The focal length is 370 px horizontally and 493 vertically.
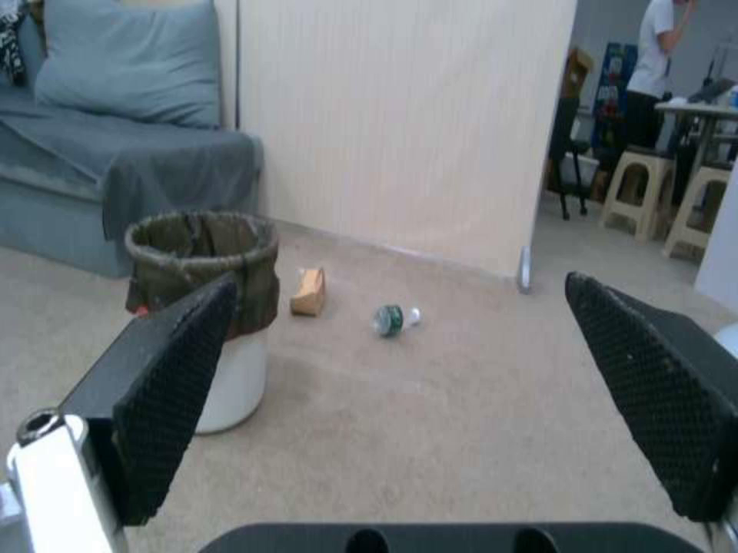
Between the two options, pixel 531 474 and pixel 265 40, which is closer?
pixel 531 474

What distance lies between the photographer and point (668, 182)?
2641 mm

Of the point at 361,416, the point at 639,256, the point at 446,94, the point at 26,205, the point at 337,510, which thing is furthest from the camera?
the point at 639,256

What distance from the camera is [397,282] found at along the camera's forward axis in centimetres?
141.1

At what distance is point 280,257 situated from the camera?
1453 millimetres

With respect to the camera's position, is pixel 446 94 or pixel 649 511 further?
pixel 446 94

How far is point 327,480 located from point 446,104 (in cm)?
127.3

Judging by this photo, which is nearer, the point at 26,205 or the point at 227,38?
the point at 26,205

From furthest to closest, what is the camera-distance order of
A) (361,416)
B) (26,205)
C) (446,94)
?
1. (446,94)
2. (26,205)
3. (361,416)

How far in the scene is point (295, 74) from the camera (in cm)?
168.5

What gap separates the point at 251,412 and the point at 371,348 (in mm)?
358

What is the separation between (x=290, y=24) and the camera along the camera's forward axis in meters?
1.631

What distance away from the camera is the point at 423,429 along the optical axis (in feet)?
2.513

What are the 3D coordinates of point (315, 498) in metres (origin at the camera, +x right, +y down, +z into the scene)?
(-0.087, 0.267, 0.601)

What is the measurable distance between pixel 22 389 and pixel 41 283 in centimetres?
45.8

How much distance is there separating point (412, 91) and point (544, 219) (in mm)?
1747

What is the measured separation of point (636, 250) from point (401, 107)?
6.069 ft

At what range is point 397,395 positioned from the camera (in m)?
0.847

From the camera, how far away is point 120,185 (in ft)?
3.422

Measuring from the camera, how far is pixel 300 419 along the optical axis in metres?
0.747

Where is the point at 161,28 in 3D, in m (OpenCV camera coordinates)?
(-0.898, -0.804, 1.602)

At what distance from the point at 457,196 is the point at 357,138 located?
0.486 meters

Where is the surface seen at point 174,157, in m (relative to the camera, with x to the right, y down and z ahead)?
(-0.638, -0.293, 1.218)
